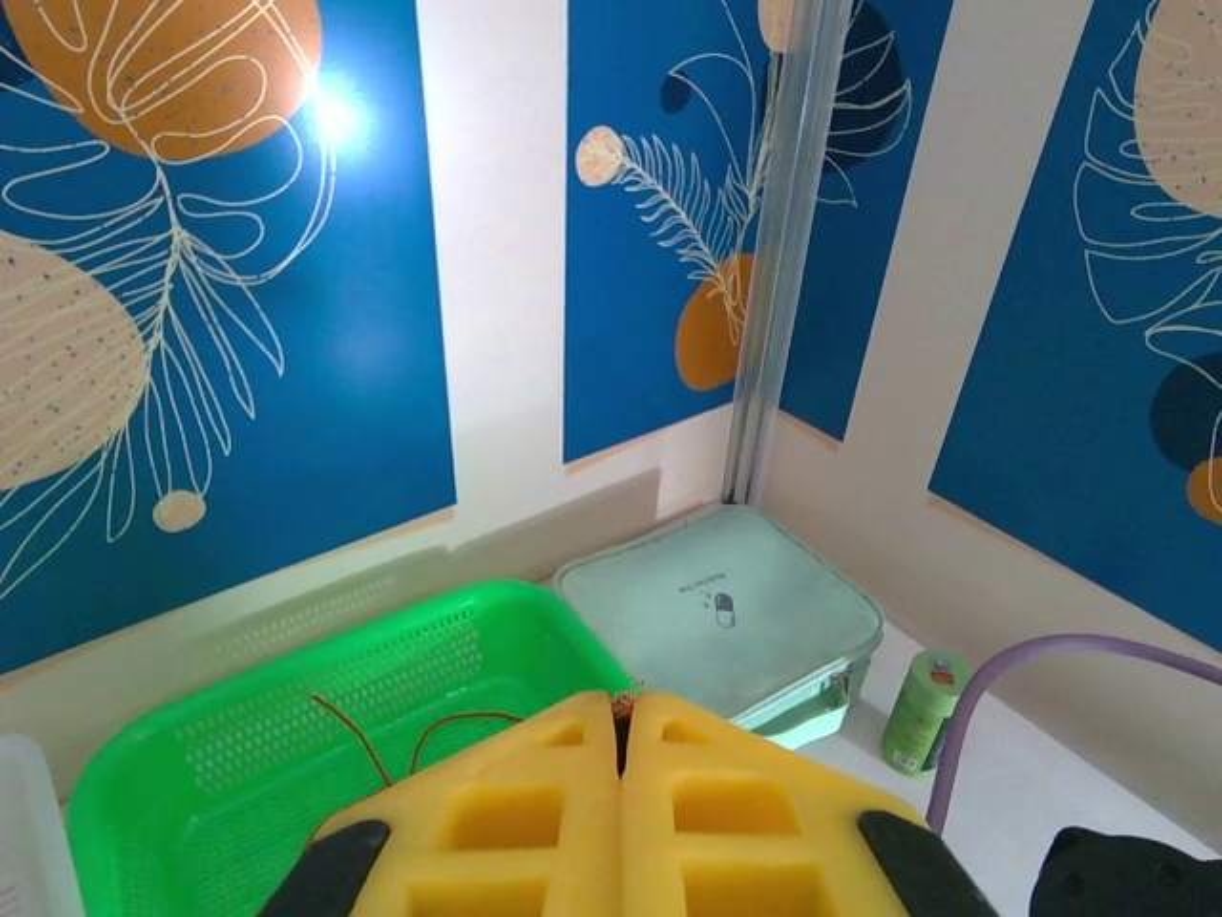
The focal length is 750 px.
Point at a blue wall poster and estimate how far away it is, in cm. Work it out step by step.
Pixel: (1083, 444)
Edges: (1076, 52), (1076, 572)
Apparent span = 572 - 52 = 520 px
Real span: about 43.5 cm
Depth = focal length * real span / apparent span = 750 * 43.5 / 520 = 62.7 cm
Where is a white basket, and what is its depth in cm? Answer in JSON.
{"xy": [35, 864], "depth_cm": 45.6}
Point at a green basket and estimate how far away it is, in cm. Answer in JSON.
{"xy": [197, 807], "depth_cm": 57.4}
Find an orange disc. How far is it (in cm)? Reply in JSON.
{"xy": [180, 81], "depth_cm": 44.2}
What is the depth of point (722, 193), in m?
0.756
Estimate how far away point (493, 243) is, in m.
0.622
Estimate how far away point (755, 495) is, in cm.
98.3
